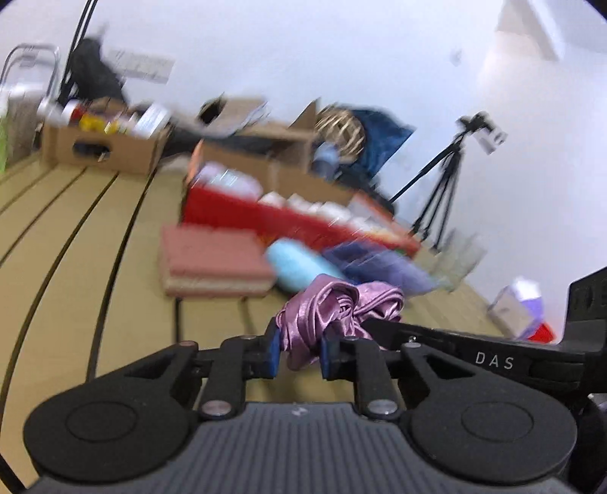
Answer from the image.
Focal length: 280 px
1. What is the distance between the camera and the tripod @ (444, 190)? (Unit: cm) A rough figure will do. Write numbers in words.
One hundred eleven centimetres
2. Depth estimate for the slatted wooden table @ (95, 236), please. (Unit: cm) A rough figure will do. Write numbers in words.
Twenty-three centimetres
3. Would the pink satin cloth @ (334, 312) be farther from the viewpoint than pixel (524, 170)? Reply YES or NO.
NO
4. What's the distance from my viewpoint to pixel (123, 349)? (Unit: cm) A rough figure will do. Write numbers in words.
Fifteen centimetres
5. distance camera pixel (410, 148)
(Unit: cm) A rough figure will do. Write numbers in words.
One hundred twenty-five centimetres
